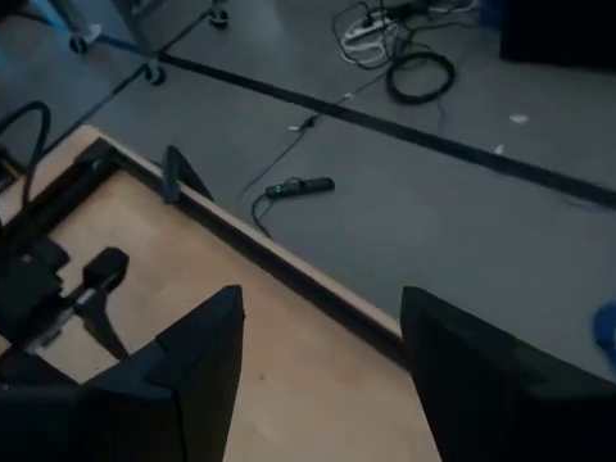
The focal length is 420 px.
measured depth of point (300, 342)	45.3 centimeters
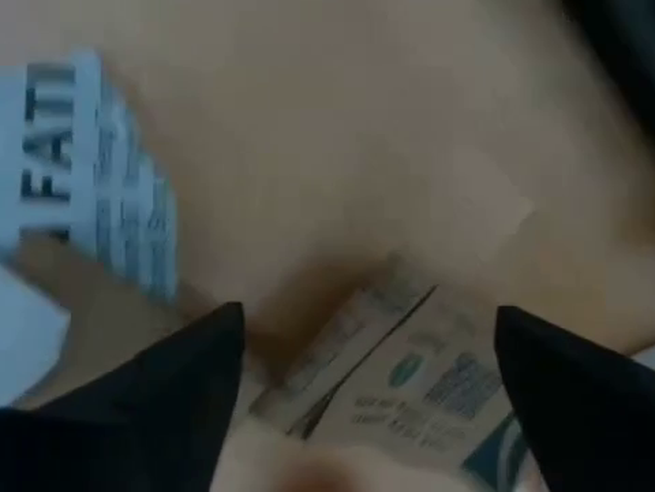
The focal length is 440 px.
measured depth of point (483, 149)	14.0 centimeters
